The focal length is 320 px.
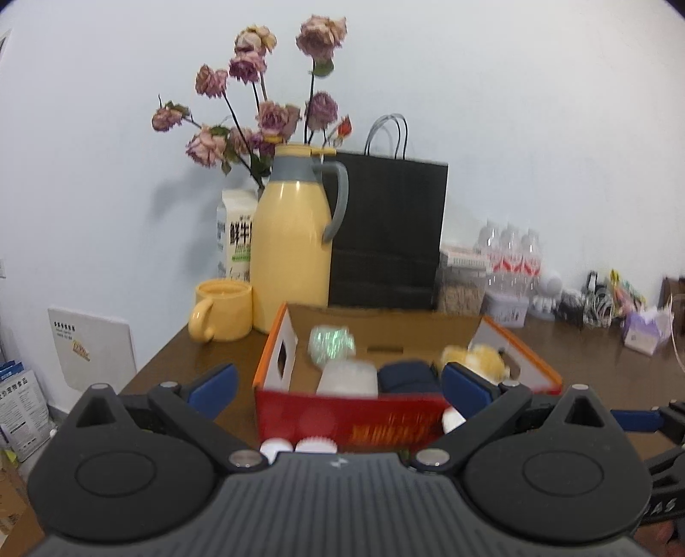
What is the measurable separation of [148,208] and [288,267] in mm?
517

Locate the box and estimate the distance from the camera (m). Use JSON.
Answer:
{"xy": [351, 424], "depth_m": 0.272}

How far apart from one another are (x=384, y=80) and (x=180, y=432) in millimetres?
796

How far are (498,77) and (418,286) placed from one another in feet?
1.977

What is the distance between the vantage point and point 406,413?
0.270 meters

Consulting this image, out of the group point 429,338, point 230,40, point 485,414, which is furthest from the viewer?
point 230,40

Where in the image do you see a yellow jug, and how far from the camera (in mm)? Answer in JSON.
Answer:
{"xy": [293, 240], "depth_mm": 490}

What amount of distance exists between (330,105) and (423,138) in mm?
284

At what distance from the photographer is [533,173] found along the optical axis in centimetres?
69.9

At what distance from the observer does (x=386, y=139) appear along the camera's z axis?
0.688 metres

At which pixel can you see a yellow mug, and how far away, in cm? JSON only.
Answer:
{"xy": [223, 315], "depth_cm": 47.4}

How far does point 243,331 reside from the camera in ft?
1.665

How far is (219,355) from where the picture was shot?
0.441m

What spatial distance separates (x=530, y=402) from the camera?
83 mm

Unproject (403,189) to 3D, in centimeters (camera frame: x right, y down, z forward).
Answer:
(12.7, -19.4, 61.2)

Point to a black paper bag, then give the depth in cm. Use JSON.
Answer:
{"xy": [385, 232], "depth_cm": 63.7}

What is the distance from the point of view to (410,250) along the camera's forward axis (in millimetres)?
640

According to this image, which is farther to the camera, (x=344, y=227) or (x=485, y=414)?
(x=344, y=227)

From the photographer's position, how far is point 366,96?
0.658 meters

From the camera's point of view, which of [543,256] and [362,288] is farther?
[543,256]

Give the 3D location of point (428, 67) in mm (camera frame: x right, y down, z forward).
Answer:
(217, -539, 632)
